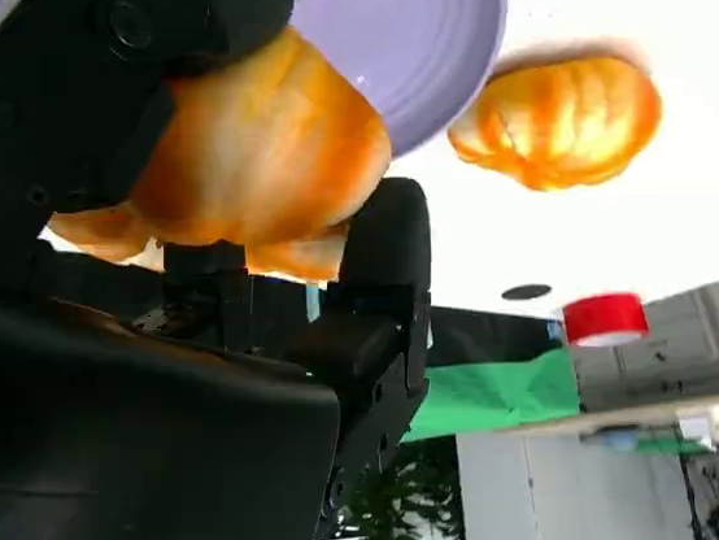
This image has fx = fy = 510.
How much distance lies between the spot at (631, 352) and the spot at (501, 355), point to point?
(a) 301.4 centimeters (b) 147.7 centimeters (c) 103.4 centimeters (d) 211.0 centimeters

c

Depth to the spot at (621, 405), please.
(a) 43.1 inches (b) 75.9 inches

b

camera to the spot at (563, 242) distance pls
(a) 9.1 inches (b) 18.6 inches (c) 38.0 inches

b

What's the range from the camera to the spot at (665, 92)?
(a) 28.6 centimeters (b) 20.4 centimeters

a

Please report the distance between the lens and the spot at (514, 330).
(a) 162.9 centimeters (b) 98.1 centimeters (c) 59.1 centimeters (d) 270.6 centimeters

b

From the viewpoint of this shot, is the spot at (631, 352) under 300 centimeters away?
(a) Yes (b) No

a

